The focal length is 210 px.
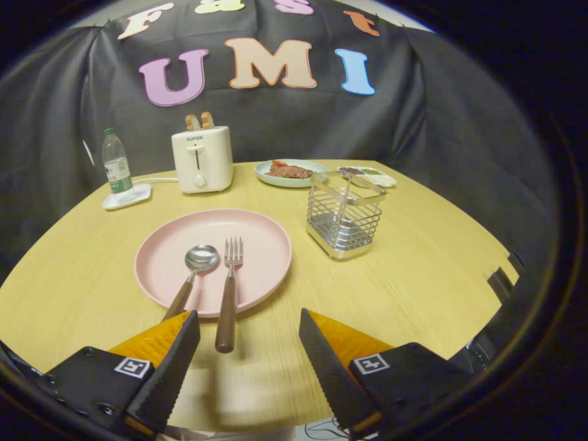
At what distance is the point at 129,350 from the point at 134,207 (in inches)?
18.52

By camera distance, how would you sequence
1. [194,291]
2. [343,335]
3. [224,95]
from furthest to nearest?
[224,95]
[194,291]
[343,335]

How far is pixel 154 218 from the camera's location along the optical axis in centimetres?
36.0

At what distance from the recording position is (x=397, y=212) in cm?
43.2

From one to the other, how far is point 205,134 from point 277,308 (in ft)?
1.310

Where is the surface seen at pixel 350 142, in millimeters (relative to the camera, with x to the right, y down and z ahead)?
(263, -389, 850)

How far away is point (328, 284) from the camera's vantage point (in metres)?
0.248

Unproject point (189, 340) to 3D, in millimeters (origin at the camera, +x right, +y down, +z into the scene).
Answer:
(-62, 88, 101)

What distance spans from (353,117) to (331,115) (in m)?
0.102

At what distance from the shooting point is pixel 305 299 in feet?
0.738

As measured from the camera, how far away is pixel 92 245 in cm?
25.8

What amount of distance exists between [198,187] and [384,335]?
474 millimetres

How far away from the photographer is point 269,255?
0.280 m

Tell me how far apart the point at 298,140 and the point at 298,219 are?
0.574 metres

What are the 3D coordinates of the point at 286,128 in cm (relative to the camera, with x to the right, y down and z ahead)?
(-1.3, -42.8, 77.7)

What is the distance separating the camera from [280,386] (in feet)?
0.418

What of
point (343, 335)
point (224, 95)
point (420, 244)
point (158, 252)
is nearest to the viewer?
point (343, 335)

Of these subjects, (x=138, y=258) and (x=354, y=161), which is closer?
(x=138, y=258)

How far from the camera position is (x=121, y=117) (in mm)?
559

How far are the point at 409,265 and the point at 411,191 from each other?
1.271 feet

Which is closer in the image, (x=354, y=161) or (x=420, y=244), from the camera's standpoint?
(x=420, y=244)

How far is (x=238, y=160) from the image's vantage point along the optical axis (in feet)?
2.670

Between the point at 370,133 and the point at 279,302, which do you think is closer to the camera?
the point at 279,302
